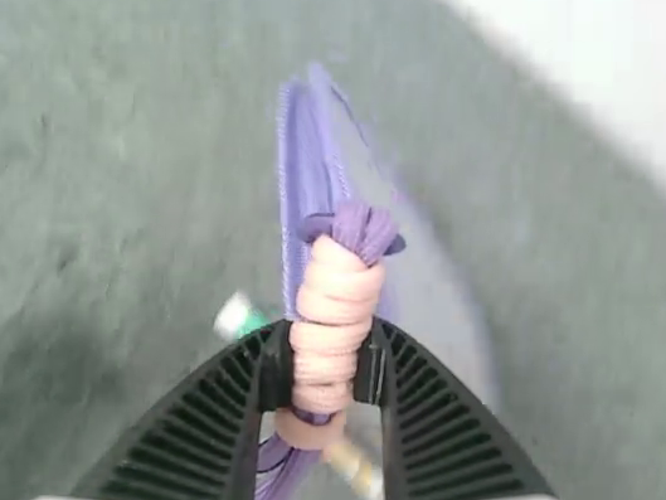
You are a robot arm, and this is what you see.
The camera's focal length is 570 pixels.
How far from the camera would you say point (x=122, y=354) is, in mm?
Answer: around 319 mm
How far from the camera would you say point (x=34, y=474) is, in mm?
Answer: around 293 mm
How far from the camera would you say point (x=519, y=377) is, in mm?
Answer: around 354 mm
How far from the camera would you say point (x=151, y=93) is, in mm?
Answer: around 374 mm
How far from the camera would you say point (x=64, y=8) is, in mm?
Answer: around 383 mm
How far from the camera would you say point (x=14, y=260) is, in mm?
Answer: around 326 mm
